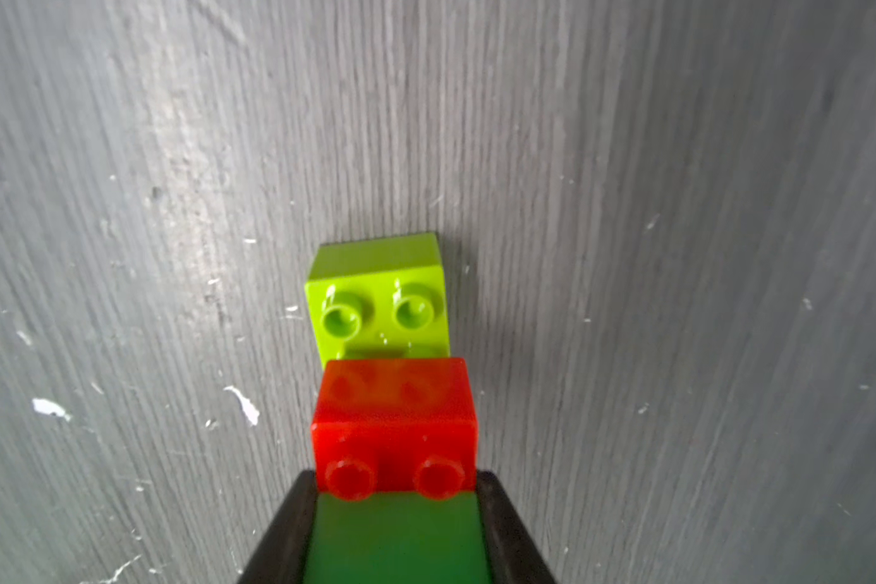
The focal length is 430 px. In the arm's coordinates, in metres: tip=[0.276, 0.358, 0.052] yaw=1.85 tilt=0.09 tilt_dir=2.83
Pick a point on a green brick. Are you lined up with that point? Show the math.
Green brick: at (393, 552)
Where the gripper would land: (406, 377)
Error right in the picture ~ -0.004 m
Error up in the picture ~ 0.012 m (measured in the arm's xy plane; from this camera angle, the point appears below the landing spot)
Picture right, in the arm's axes = (cos(yaw), sin(yaw)) = (cos(1.85), sin(1.85)) = (-0.276, 0.961)
Picture up, in the arm's axes = (-sin(yaw), cos(yaw)) = (-0.961, -0.276)
Move = error right * picture right + error up * picture up = -0.004 * (-0.276, 0.961) + 0.012 * (-0.961, -0.276) = (-0.010, -0.007) m
Target = tip + move = (0.276, 0.358) + (-0.010, -0.007) = (0.266, 0.351) m
Length of the move = sqrt((-0.010)**2 + (-0.007)**2) = 0.012 m
Lined up (within 0.02 m)? 0.012 < 0.02, so yes
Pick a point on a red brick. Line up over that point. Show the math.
Red brick: at (393, 418)
Where the gripper would land: (406, 377)
Error right in the picture ~ -0.005 m
Error up in the picture ~ 0.027 m (measured in the arm's xy plane; from this camera angle, the point appears below the landing spot)
Picture right, in the arm's axes = (cos(yaw), sin(yaw)) = (cos(1.85), sin(1.85)) = (-0.276, 0.961)
Picture up, in the arm's axes = (-sin(yaw), cos(yaw)) = (-0.961, -0.276)
Move = error right * picture right + error up * picture up = -0.005 * (-0.276, 0.961) + 0.027 * (-0.961, -0.276) = (-0.025, -0.012) m
Target = tip + move = (0.276, 0.358) + (-0.025, -0.012) = (0.251, 0.346) m
Length of the move = sqrt((-0.025)**2 + (-0.012)**2) = 0.028 m
Already lined up (within 0.02 m)? 0.028 >= 0.02, so no
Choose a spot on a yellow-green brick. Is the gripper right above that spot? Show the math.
Yellow-green brick: at (382, 301)
Where the gripper would land: (406, 377)
Error right in the picture ~ -0.007 m
Error up in the picture ~ 0.037 m
Picture right, in the arm's axes = (cos(yaw), sin(yaw)) = (cos(1.85), sin(1.85)) = (-0.276, 0.961)
Picture up, in the arm's axes = (-sin(yaw), cos(yaw)) = (-0.961, -0.276)
Move = error right * picture right + error up * picture up = -0.007 * (-0.276, 0.961) + 0.037 * (-0.961, -0.276) = (-0.034, -0.017) m
Target = tip + move = (0.276, 0.358) + (-0.034, -0.017) = (0.242, 0.341) m
Length of the move = sqrt((-0.034)**2 + (-0.017)**2) = 0.038 m
Lined up (within 0.02 m)? 0.038 >= 0.02, so no
